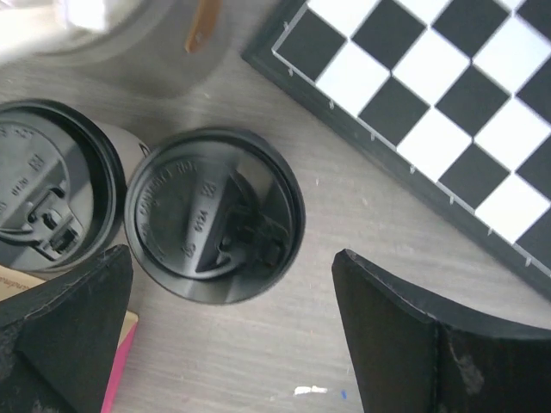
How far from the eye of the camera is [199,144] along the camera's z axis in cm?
17.2

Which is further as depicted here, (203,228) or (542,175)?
(542,175)

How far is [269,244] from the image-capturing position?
0.582 feet

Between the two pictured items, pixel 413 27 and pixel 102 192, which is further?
pixel 413 27

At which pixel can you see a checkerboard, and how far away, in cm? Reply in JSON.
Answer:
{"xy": [481, 112], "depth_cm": 26.5}

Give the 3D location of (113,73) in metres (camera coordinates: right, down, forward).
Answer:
(-0.075, -0.061, 0.165)

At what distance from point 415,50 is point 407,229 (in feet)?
0.424

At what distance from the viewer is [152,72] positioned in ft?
0.607

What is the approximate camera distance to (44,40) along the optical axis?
0.103 metres

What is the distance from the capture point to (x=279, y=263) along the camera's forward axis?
17.9 cm

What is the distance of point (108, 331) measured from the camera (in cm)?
11.8

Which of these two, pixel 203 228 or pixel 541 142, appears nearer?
pixel 203 228

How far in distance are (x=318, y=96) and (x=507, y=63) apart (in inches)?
4.88

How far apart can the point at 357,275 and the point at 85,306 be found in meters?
0.083

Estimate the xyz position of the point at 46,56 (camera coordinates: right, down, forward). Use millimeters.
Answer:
(-87, -57, 134)

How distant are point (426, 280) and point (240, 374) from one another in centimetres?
17.5

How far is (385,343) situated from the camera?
10.1cm

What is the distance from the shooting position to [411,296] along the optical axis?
0.097 m
